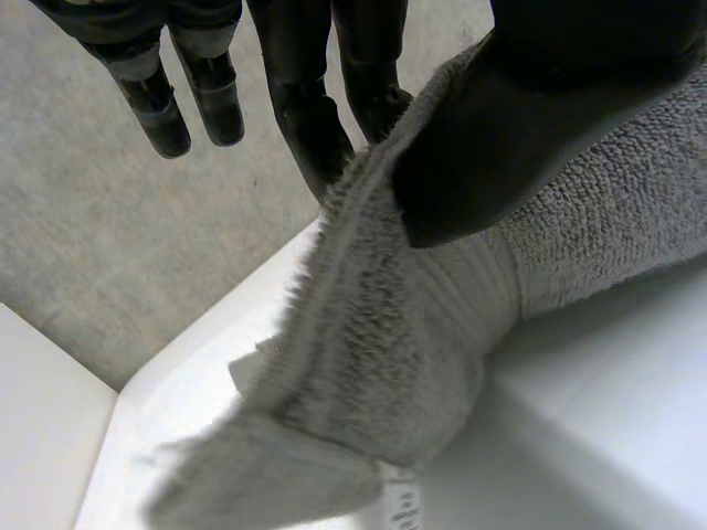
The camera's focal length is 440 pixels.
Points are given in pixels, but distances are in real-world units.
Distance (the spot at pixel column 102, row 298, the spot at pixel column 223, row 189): 23.3 centimeters
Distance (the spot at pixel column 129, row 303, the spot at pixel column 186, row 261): 10.0 centimeters
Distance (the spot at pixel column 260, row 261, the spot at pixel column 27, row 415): 34.2 centimeters
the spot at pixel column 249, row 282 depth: 64.8 centimeters
